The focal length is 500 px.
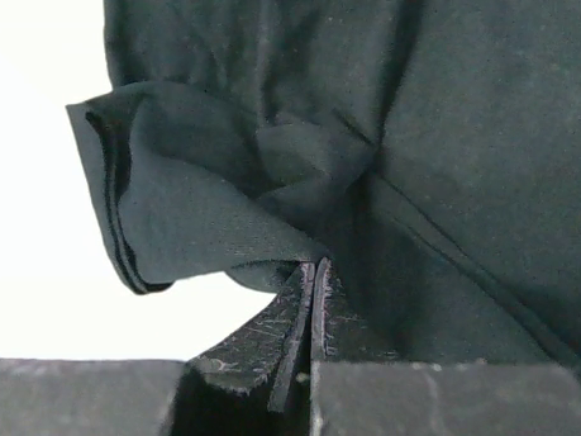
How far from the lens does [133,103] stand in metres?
0.245

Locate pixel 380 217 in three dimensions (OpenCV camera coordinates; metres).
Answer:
(0.035, 0.000, 0.192)

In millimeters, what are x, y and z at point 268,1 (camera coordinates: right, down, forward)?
(-9, -88, 203)

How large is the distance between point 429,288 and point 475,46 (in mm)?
86

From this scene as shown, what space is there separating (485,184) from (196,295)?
0.564 feet

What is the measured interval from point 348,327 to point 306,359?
0.010 metres

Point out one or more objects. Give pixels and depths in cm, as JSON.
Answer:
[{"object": "black cloth", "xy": [300, 157], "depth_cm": 20.0}]

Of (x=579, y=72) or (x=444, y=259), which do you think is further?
(x=444, y=259)

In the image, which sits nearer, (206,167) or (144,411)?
(144,411)

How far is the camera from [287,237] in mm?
164

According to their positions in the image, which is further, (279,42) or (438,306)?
(279,42)

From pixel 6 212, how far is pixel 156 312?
0.638 feet

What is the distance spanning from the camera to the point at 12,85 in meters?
0.377

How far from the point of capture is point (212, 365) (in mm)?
74

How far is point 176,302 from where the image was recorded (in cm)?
29.1

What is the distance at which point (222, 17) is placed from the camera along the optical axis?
0.231 metres

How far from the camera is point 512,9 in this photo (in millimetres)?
151

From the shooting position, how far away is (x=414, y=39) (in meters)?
0.173
